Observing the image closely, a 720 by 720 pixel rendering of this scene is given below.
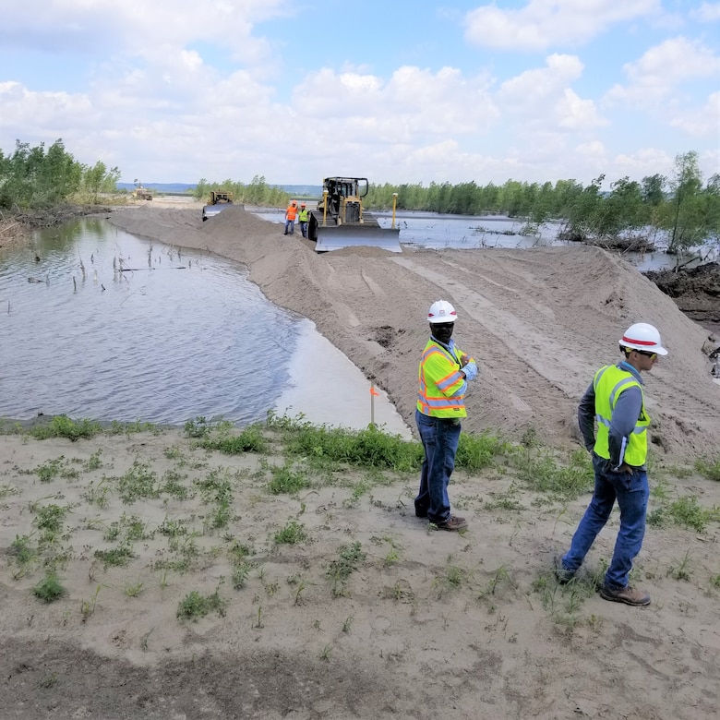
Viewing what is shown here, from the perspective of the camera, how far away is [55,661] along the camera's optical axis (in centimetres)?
376

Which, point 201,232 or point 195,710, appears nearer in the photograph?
point 195,710

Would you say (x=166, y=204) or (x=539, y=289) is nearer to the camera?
(x=539, y=289)

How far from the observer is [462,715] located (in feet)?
11.4

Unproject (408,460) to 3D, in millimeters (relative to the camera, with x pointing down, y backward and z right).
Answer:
(1131, -7270, 547)

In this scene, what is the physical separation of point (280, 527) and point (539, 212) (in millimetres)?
44611

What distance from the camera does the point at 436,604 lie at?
443cm

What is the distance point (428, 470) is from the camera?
548cm

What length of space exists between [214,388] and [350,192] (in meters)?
17.9

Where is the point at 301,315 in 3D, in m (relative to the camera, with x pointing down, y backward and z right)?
(-1.22, -17.50, -1.59)

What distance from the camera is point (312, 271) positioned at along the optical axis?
2059 centimetres

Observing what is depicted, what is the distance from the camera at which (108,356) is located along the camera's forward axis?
12.4 meters

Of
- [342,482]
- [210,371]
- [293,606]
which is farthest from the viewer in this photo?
[210,371]

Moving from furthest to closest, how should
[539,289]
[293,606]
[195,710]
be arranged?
1. [539,289]
2. [293,606]
3. [195,710]

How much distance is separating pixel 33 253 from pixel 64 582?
27521 millimetres

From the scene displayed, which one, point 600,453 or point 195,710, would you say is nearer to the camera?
point 195,710

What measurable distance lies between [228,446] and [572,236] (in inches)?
1564

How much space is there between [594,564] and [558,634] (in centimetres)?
100

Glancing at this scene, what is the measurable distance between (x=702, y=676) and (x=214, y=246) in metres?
30.3

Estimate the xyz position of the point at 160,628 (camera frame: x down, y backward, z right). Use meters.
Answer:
(1.70, -4.08, -1.27)

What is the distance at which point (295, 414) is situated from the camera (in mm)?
9711

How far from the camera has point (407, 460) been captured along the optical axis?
727cm

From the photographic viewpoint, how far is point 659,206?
126 ft
